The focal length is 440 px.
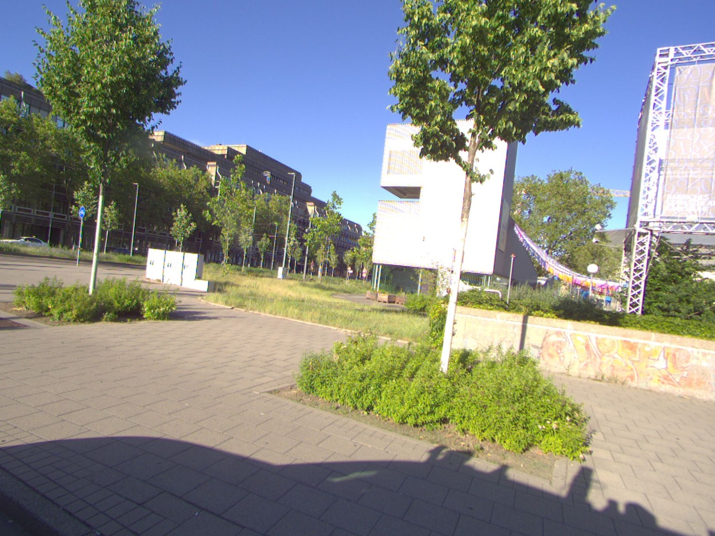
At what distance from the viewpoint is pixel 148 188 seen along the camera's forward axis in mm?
66668

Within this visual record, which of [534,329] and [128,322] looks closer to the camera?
[128,322]

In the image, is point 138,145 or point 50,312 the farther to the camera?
point 138,145

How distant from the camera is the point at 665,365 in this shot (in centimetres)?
755

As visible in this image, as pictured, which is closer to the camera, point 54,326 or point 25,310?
point 54,326

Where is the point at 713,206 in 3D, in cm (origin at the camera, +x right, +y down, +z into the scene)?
(981, -162, 1287)

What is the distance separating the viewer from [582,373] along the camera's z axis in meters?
8.03

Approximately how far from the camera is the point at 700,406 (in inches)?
271

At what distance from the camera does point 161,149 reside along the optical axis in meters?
9.18

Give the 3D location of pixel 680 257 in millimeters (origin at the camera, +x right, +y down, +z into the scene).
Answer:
(10425, -309, 14927)

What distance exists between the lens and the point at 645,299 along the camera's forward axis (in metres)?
14.6

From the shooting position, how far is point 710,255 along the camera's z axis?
16.7m

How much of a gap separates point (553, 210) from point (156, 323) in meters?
67.3

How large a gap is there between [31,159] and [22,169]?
181 centimetres

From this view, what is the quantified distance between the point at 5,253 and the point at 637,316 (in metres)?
32.1

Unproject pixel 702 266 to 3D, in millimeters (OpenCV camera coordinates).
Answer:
(10872, -34, 14623)

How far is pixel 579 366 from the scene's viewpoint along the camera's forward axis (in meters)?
8.07

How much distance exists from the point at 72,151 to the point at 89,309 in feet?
189

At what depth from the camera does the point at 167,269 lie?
1915 centimetres

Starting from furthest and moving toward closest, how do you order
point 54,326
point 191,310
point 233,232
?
point 233,232, point 191,310, point 54,326

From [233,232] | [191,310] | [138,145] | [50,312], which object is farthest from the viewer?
[233,232]

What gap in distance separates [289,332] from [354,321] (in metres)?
2.66

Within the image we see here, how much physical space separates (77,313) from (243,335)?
278cm
